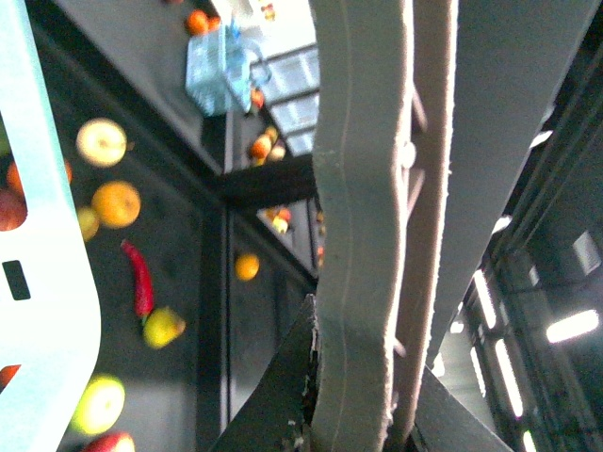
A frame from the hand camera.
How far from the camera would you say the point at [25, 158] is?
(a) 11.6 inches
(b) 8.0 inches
(b) 8.0 inches
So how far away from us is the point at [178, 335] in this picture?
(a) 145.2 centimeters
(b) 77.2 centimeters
(b) 77.2 centimeters
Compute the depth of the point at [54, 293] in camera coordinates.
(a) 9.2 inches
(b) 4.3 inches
(a) 9.2 inches
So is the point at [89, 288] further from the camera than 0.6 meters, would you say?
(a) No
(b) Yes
(a) No
